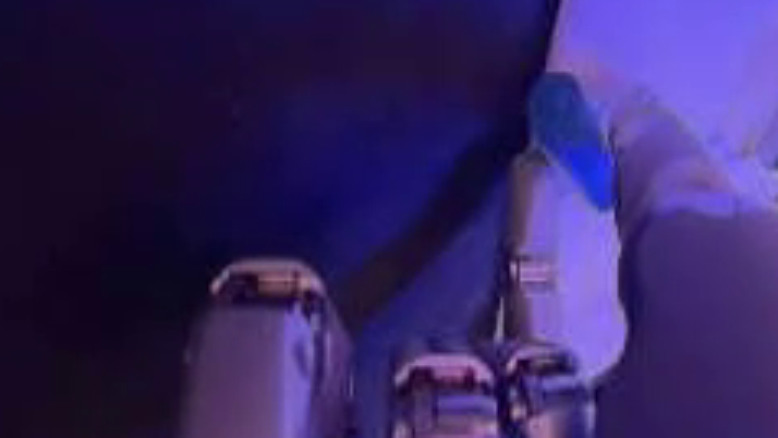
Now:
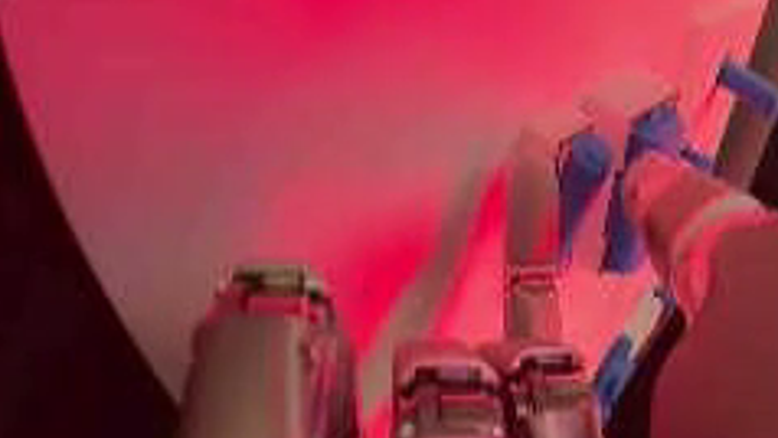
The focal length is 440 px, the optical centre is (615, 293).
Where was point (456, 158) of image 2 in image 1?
[746, 10]
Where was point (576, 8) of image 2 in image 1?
out of view
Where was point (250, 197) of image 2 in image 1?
out of view
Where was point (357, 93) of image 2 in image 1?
out of view
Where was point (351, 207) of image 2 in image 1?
out of view
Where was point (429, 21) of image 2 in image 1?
out of view
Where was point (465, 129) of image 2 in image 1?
out of view
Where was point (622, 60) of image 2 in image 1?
out of view
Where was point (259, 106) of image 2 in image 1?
out of view
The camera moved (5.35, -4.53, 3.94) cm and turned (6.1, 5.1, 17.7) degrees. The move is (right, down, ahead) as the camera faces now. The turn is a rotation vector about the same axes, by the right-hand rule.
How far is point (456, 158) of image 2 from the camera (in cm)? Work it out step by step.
In image 1: (746, 10)
Lens distortion: too large to triangulate
Depth by eye ≈ 11.5 cm
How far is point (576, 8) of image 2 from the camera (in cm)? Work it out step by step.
In image 1: out of view, so can't triangulate
Depth by eye ≈ 12.8 cm
